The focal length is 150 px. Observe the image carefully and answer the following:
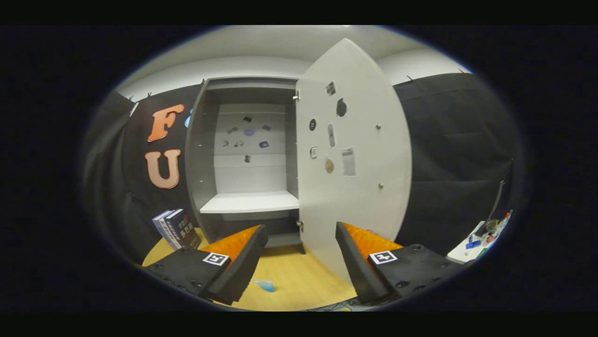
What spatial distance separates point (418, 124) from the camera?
0.792 m

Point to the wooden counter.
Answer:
(299, 276)

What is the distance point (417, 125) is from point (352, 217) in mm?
1023

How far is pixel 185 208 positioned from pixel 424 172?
1602mm

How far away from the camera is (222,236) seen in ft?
1.887

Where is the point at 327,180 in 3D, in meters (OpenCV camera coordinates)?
(0.064, 0.018, 0.374)

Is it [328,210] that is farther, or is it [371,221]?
[328,210]

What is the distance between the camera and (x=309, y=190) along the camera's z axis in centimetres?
47.7

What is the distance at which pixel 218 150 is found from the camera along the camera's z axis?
2.371 feet

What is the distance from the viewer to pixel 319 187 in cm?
41.5

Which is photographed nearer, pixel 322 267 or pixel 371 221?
pixel 371 221

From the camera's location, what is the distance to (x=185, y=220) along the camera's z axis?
54.0 cm

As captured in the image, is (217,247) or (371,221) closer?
(217,247)

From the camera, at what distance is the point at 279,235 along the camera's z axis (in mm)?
644

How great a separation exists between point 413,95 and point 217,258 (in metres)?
1.344

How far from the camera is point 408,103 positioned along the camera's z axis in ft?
2.688

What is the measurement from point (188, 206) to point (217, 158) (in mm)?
425

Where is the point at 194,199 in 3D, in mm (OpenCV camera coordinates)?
(-351, 94, 406)
